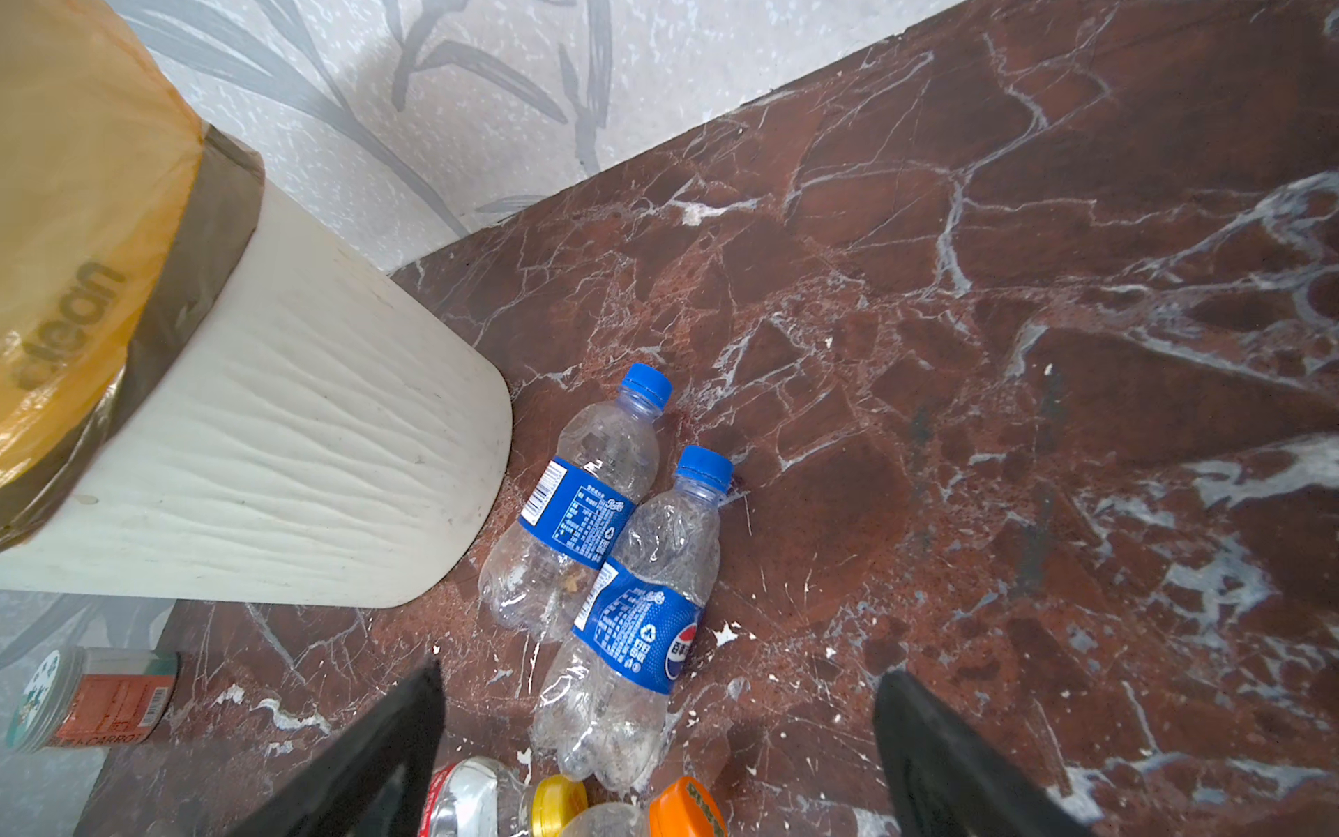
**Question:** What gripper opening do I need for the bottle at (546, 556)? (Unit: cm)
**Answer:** 5.3

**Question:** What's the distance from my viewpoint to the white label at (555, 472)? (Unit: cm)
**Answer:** 26.6

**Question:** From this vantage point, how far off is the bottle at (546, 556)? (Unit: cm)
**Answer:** 25.1

